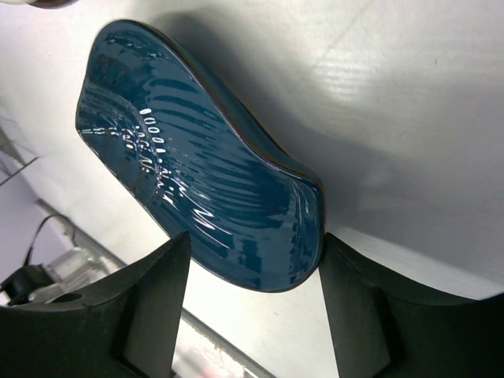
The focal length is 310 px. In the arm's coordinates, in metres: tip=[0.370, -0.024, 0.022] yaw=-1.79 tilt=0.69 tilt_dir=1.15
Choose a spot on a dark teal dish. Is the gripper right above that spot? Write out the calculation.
Dark teal dish: at (170, 131)
Where the gripper would land: (258, 233)
Error right in the image ≈ -0.059 m
Error up in the image ≈ 0.034 m
Image right, in the arm's axes = (cos(yaw), sin(yaw)) = (cos(-1.79), sin(-1.79)) = (-0.217, -0.976)
Image up, in the arm's axes = (-sin(yaw), cos(yaw)) = (0.976, -0.217)
Move = error right × image right + error up × image up = -0.059 × (-0.217, -0.976) + 0.034 × (0.976, -0.217) = (0.046, 0.050) m
Target = tip + move = (0.370, -0.024) + (0.046, 0.050) = (0.416, 0.026) m
Distance to move = √(0.046² + 0.050²) = 0.068 m
Lined up (within 0.02 m)? 0.068 ≥ 0.02, so no
